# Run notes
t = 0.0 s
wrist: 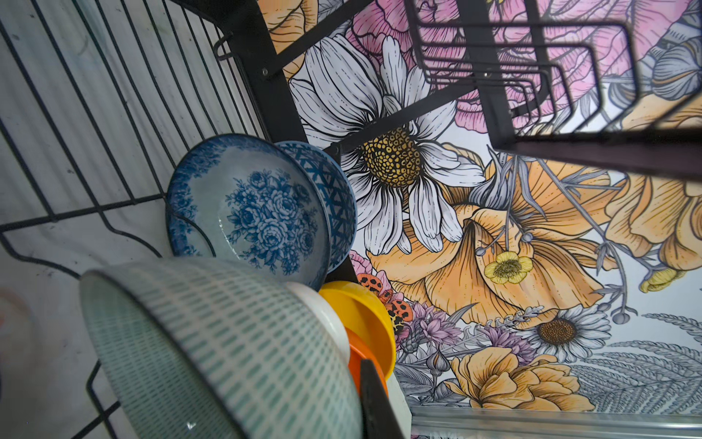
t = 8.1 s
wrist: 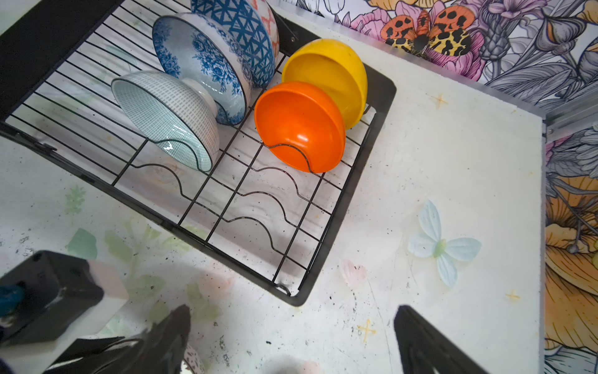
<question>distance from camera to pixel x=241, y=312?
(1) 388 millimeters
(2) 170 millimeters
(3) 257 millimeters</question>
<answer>(3) 257 millimeters</answer>
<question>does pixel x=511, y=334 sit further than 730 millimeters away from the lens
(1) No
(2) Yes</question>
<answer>(1) No</answer>
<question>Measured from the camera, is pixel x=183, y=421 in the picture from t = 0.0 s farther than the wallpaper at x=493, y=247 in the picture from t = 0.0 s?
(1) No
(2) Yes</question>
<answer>(1) No</answer>
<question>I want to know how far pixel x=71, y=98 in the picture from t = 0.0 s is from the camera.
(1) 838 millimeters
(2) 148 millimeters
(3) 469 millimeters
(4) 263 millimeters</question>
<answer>(2) 148 millimeters</answer>
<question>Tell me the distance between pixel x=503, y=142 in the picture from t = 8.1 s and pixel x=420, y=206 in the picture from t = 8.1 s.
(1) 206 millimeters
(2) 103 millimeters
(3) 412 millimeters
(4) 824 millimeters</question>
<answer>(1) 206 millimeters</answer>
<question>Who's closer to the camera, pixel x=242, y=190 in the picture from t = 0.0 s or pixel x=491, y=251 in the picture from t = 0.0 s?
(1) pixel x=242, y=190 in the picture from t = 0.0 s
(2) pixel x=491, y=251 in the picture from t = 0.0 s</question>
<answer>(1) pixel x=242, y=190 in the picture from t = 0.0 s</answer>
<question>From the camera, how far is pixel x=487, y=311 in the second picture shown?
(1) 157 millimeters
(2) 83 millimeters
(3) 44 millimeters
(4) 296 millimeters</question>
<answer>(4) 296 millimeters</answer>
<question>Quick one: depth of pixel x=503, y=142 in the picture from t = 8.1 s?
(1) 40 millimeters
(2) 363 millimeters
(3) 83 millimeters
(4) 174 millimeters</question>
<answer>(2) 363 millimeters</answer>
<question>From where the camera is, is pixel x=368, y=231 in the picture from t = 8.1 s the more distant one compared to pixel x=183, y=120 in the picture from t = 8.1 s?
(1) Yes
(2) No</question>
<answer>(1) Yes</answer>
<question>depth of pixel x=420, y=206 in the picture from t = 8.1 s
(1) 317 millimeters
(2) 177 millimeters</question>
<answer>(1) 317 millimeters</answer>
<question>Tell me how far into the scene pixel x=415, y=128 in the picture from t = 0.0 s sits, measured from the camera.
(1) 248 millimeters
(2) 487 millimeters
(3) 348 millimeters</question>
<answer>(3) 348 millimeters</answer>
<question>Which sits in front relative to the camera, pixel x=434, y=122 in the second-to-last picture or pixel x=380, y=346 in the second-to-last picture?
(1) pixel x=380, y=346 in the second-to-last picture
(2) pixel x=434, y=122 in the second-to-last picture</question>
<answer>(1) pixel x=380, y=346 in the second-to-last picture</answer>
